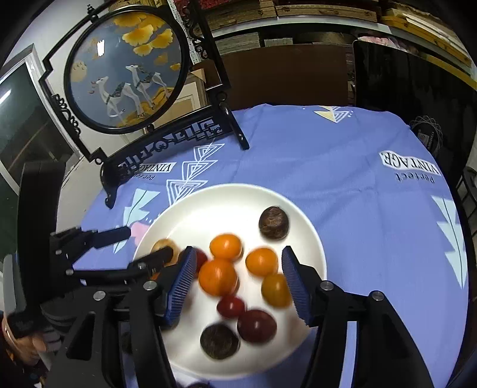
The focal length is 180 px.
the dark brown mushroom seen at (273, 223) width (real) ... 4 cm
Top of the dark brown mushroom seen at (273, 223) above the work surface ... 3 cm
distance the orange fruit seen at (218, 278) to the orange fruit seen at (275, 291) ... 6 cm
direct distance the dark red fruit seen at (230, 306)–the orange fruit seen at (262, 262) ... 6 cm
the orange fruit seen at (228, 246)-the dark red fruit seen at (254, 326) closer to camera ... the dark red fruit
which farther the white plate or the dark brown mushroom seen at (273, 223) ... the white plate
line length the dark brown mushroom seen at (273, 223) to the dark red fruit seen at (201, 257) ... 10 cm
